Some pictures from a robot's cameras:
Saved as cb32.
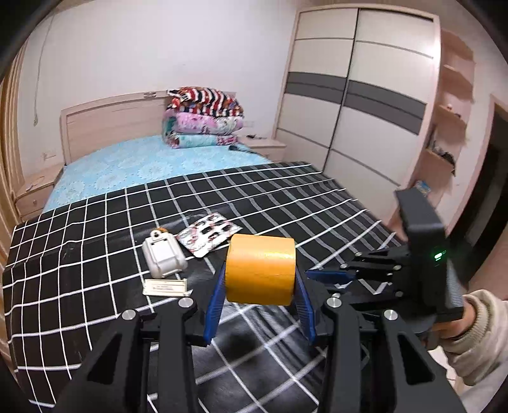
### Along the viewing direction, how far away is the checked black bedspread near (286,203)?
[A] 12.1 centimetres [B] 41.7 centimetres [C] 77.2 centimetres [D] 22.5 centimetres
[B]

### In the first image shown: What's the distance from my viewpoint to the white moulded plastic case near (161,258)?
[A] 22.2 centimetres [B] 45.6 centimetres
[A]

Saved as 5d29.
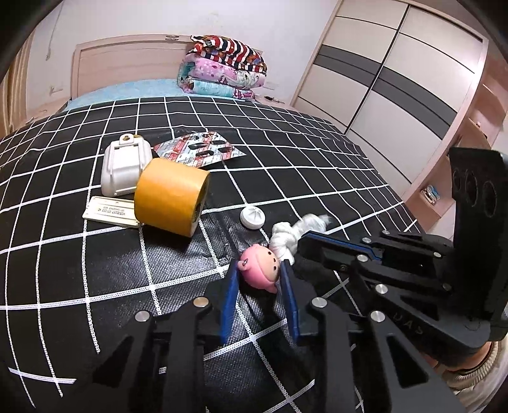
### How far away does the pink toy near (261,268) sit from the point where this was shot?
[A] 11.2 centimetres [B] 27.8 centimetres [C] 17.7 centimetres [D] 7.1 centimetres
[A]

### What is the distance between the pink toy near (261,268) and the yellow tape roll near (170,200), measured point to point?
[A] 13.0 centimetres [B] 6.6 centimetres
[B]

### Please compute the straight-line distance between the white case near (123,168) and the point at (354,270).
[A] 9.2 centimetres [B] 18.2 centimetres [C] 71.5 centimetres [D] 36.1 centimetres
[B]

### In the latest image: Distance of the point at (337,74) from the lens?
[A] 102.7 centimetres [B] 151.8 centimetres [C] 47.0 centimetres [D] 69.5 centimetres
[B]

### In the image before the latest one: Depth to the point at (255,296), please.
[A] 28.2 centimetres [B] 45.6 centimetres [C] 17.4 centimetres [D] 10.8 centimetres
[D]

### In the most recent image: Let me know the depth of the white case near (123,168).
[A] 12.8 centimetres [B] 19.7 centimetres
[A]

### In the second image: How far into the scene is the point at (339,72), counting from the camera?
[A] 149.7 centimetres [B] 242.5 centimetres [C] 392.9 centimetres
[A]

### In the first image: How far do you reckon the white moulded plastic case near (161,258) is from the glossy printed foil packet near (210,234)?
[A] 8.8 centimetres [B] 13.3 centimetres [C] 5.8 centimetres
[A]

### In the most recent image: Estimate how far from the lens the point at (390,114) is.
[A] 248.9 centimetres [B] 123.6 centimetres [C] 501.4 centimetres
[B]

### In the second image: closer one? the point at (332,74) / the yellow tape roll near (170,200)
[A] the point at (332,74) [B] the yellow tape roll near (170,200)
[B]

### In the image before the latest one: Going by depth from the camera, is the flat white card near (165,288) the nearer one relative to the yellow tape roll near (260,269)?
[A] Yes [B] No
[B]

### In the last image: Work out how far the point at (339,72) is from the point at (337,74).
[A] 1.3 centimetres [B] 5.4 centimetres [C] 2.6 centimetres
[C]

